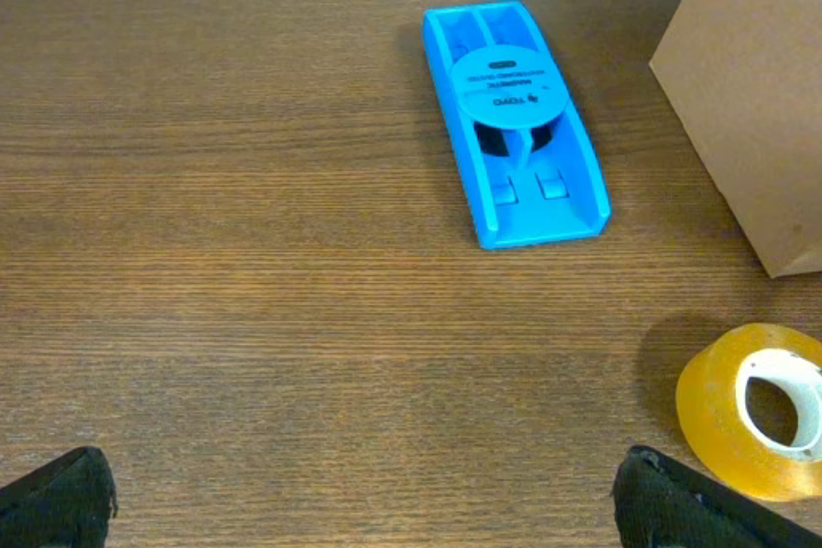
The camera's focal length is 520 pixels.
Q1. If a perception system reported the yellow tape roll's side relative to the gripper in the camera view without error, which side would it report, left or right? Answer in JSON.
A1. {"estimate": "right"}

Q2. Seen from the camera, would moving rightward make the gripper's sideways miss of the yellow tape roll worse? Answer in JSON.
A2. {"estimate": "no"}

